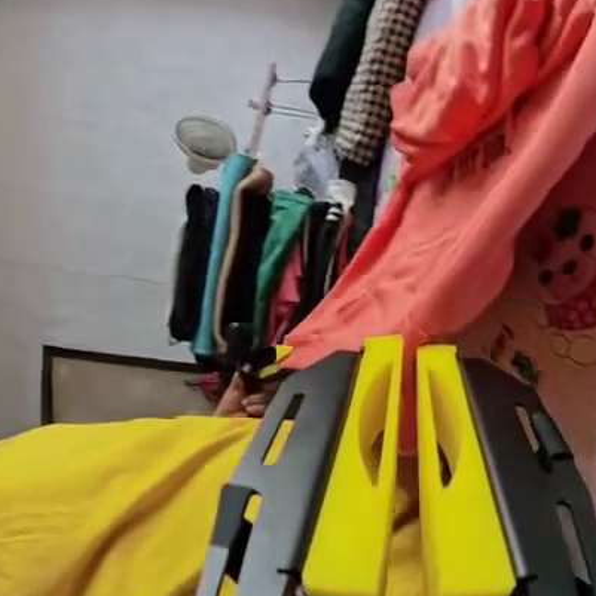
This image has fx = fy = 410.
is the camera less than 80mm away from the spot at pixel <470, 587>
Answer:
yes
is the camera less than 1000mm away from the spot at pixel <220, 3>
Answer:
no
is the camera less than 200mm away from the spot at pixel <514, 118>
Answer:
no
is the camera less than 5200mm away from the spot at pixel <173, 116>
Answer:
yes
